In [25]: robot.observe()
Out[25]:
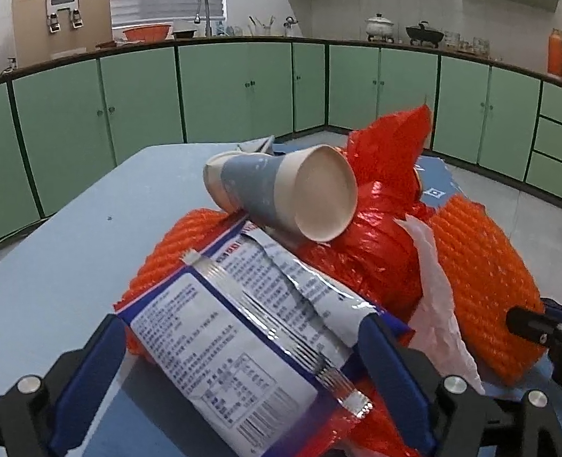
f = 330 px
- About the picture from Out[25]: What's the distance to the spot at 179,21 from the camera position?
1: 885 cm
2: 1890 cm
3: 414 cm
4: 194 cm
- 4
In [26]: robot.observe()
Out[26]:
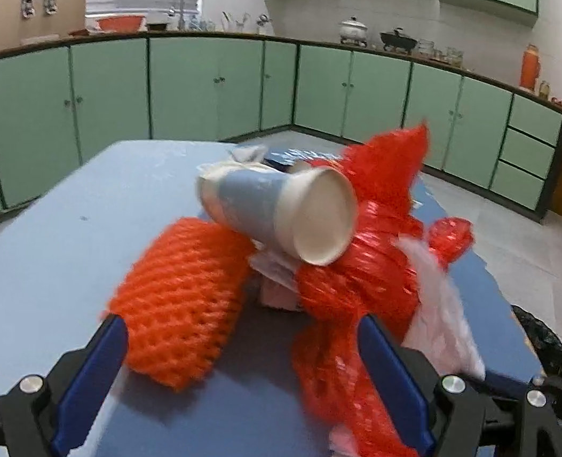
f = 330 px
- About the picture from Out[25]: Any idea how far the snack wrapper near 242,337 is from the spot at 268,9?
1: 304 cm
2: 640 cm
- 1
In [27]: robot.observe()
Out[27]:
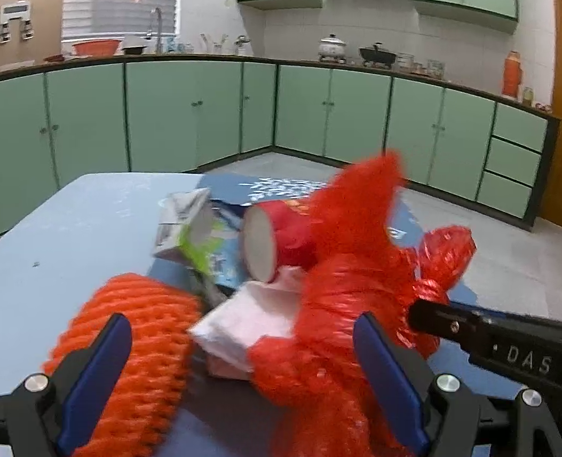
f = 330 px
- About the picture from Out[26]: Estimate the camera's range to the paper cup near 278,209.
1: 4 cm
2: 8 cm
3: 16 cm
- 3
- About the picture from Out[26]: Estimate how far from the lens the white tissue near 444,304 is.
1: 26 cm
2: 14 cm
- 2
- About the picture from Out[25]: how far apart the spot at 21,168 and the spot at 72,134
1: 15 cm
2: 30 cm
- 2
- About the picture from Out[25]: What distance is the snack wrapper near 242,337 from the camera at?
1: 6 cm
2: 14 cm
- 2
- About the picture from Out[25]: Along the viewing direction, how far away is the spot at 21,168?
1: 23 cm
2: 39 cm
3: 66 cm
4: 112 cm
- 4
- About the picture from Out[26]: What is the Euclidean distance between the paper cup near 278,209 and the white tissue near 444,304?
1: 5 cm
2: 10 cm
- 2
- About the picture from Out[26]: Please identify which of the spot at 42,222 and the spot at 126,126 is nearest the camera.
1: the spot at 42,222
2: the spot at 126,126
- 1
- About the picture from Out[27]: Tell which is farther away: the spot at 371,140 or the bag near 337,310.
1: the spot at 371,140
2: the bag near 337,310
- 1
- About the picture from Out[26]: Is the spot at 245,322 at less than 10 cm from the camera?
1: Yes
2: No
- 2
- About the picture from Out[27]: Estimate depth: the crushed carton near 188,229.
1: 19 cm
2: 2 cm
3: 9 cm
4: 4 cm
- 1
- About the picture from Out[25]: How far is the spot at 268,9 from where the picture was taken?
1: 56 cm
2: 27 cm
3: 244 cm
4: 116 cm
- 3
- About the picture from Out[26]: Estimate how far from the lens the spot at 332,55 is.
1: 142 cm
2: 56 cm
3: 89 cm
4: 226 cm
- 4
